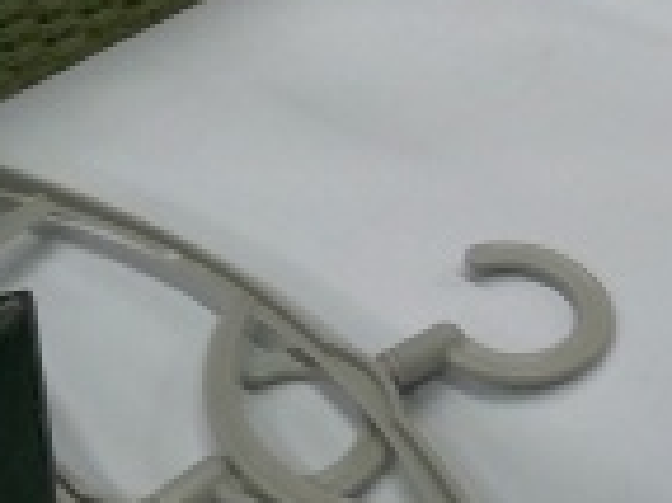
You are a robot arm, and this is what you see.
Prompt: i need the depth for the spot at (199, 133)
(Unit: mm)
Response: 440 mm

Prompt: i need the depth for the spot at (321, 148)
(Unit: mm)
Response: 419 mm

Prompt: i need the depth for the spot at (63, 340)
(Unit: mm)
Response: 355 mm

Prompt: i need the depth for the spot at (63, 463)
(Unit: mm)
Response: 313 mm

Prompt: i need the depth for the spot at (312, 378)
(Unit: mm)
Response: 324 mm

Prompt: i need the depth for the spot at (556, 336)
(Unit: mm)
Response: 322 mm

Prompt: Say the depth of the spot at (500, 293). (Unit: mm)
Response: 340 mm

